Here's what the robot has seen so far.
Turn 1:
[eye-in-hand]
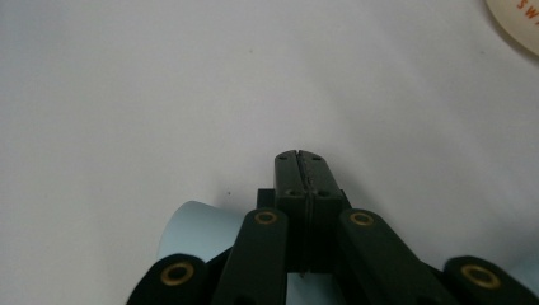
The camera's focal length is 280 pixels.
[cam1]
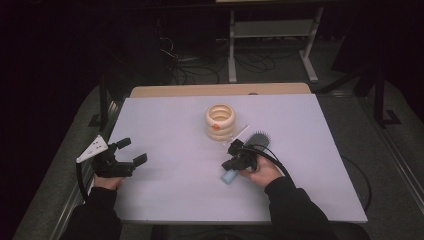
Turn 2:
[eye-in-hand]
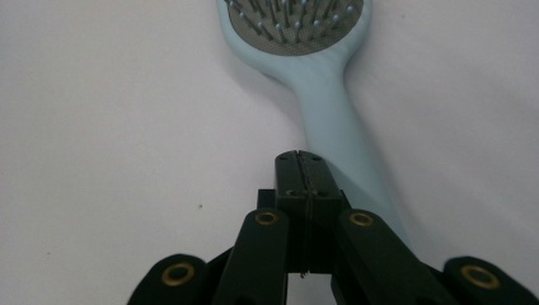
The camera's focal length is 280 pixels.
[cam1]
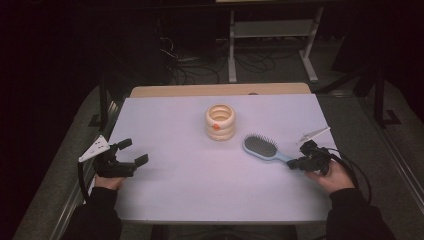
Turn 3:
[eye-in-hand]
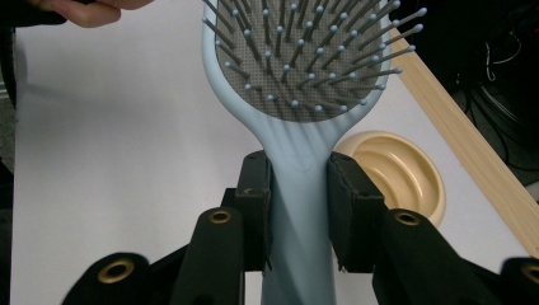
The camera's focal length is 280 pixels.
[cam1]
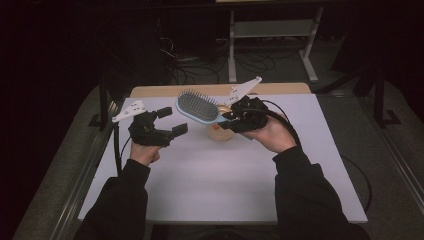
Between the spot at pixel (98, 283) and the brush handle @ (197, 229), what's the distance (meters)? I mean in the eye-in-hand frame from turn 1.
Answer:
0.066 meters
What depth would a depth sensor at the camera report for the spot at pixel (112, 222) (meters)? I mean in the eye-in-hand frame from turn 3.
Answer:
0.267 meters
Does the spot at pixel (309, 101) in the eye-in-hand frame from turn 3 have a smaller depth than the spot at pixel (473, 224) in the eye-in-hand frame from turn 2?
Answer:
yes
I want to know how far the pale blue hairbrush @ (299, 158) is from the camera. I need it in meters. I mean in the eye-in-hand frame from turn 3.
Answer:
0.084 meters
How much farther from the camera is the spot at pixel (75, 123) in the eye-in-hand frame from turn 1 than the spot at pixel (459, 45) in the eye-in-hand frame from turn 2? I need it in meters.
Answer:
0.022 meters
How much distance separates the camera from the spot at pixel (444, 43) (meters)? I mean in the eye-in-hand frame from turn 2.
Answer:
0.131 meters
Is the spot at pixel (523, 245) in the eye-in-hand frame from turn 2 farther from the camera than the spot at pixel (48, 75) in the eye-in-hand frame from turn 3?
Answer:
no
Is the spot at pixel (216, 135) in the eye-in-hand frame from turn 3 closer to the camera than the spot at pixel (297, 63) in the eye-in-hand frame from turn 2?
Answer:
no
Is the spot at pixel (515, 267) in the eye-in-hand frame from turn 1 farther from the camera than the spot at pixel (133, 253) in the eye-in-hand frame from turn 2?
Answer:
no
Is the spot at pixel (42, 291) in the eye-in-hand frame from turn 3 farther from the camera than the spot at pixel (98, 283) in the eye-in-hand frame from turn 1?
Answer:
yes
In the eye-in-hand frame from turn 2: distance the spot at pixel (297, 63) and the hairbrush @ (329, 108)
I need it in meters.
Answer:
0.027 meters
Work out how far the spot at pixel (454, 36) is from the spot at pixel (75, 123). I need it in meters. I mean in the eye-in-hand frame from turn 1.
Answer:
0.196 meters
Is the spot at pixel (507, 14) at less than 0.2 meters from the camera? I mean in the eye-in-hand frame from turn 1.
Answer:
yes
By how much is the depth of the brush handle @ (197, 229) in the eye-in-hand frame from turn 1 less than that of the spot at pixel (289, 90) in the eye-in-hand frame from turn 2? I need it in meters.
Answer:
0.040 meters
